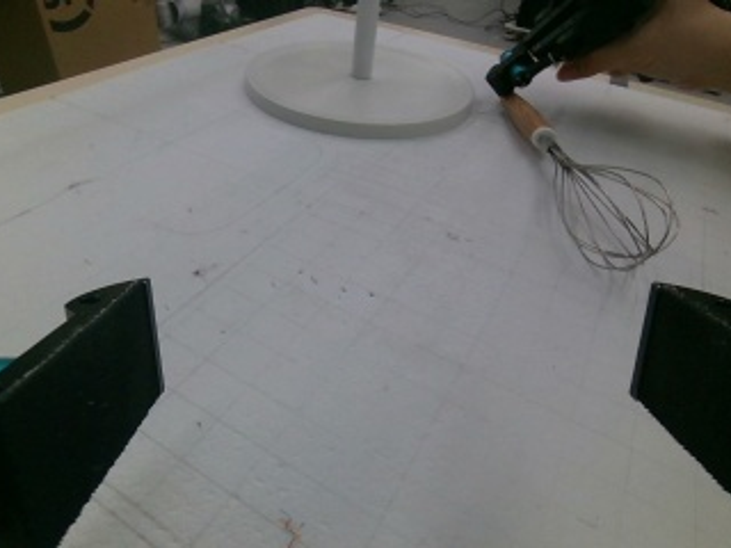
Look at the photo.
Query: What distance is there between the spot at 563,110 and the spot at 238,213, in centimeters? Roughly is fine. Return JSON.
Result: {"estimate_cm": 36}
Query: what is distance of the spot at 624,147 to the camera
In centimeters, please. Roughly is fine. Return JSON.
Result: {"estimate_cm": 44}
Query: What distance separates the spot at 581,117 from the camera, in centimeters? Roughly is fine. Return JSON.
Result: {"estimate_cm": 48}
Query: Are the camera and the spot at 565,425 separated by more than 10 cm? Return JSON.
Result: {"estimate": true}
